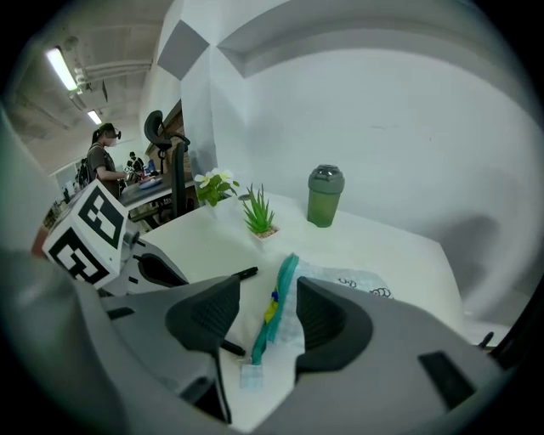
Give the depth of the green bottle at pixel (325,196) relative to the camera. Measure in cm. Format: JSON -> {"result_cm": 28.6}
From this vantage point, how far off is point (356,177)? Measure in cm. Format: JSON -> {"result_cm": 41.0}
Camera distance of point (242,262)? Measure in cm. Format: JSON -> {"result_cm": 24.0}
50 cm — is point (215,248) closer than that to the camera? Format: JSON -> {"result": true}
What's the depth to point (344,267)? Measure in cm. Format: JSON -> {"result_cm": 22.0}
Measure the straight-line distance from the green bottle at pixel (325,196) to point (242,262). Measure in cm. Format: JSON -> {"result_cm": 23.2}
